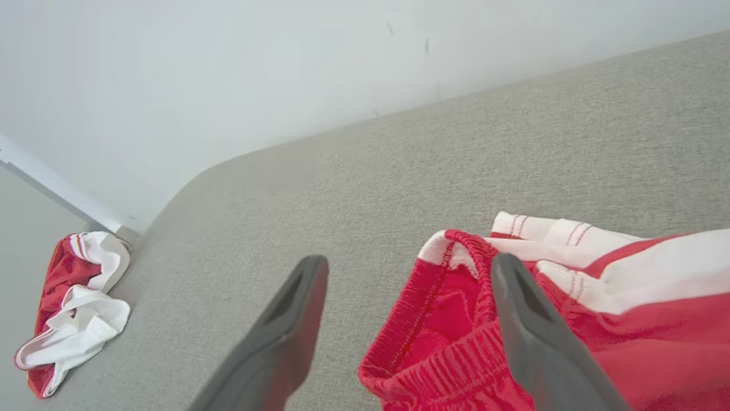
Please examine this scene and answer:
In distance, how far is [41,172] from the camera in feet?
3.478

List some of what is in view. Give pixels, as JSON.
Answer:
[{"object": "gathered elastic waistband", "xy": [442, 364]}]

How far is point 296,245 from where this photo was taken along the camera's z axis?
37.6 centimetres

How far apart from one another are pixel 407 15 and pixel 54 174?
95.4 centimetres

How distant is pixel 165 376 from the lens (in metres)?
0.354

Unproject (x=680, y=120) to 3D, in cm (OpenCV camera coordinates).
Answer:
(17.6, -4.9, 21.8)

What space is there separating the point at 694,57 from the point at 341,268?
274 mm

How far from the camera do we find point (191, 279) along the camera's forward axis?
44.4cm

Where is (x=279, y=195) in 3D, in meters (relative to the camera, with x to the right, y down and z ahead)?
(-0.088, -0.009, 0.466)

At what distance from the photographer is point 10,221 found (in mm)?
1037

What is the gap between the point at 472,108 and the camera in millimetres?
369

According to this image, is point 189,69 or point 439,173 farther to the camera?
point 189,69

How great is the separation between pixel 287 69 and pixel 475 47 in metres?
0.257

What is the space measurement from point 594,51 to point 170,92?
1.995 feet

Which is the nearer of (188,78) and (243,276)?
(243,276)

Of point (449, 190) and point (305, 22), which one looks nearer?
point (449, 190)

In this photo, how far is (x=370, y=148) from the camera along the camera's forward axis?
42.8 cm

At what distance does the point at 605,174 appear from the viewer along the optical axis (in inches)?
8.80
